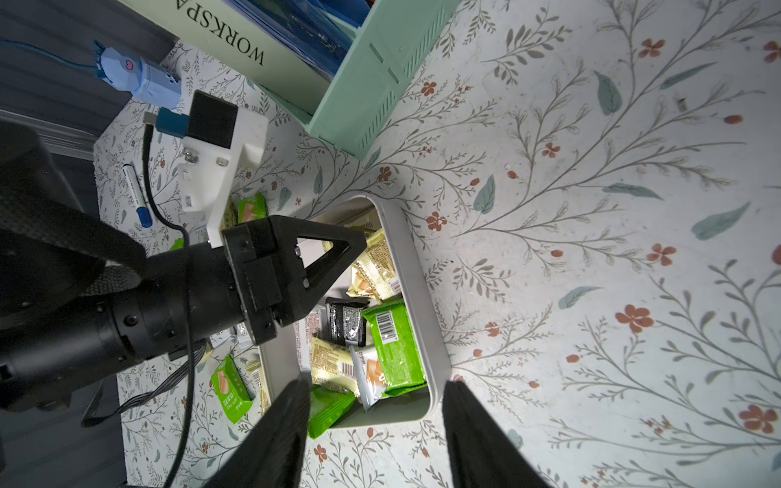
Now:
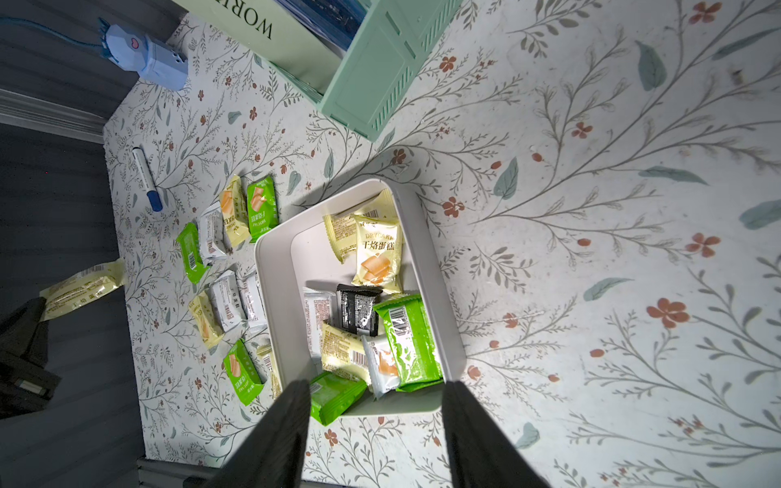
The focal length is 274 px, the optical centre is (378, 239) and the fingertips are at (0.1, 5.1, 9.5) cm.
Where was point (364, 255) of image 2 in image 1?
[353, 268]
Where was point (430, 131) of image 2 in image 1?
[413, 150]
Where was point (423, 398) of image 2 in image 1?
[411, 406]
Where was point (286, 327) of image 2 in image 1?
[276, 341]
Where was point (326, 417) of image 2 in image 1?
[314, 430]
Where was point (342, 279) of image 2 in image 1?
[331, 292]
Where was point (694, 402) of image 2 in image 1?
[662, 403]
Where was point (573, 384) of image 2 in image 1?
[552, 389]
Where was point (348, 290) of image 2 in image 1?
[336, 302]
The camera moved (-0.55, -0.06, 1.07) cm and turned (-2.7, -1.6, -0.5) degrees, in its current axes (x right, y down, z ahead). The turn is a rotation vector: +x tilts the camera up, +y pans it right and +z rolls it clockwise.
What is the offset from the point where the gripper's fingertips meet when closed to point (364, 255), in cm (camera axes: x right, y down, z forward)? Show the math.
Match in image 1: (353, 268)
Lens distortion: small
With the camera's turn undone = (353, 268) rotated by (2.7, 1.6, 0.5) degrees = (361, 255)
Disparity in x = 361 - 364 = -3 px, too small to triangulate
Estimated depth: about 27.0 cm
Right of the camera = (x - centre x) * depth / focal length = (364 - 378) * 27.0 / 274 = -1.4 cm
Down from the camera = (y - centre y) * depth / focal length = (255 - 239) * 27.0 / 274 = 1.6 cm
From the fingertips = (right, down, depth) - fingertips = (-1.4, 1.6, 27.0) - (0.1, 5.1, 9.5) = (-1.5, -3.5, 17.5) cm
Between the fingers? no
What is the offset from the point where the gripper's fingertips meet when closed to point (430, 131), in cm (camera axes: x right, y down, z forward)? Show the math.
Match in image 1: (413, 150)
Lens distortion: small
With the camera's turn undone = (413, 150) rotated by (2.7, 1.6, 0.5) degrees = (422, 135)
Disparity in x = 422 - 430 = -8 px, too small to triangulate
Estimated depth: about 27.2 cm
Right of the camera: about 5.2 cm
Down from the camera: about -10.0 cm
From the fingertips = (right, down, depth) - fingertips = (5.2, -10.0, 27.2) - (0.1, 5.1, 9.5) = (5.1, -15.1, 17.7) cm
Between the fingers? no
